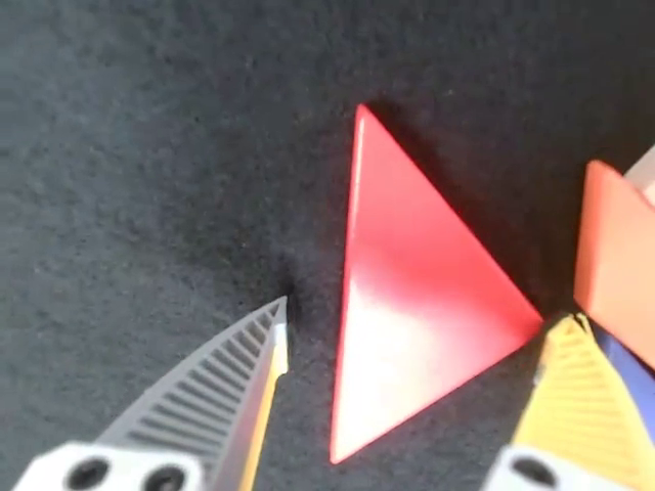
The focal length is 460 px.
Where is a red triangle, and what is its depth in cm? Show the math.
Position in the image: (409, 246)
Edges: (343, 283), (525, 298)
Size in the image = sqrt((525 - 343)^2 + (298 - 283)^2) = 183 px
Physical size: about 4.3 cm
Depth = focal length * physical size / size in the image = 460 * 4.3 / 183 = 10.8 cm
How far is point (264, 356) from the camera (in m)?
0.101
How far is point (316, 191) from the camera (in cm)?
10.2
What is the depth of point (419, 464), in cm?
12.9
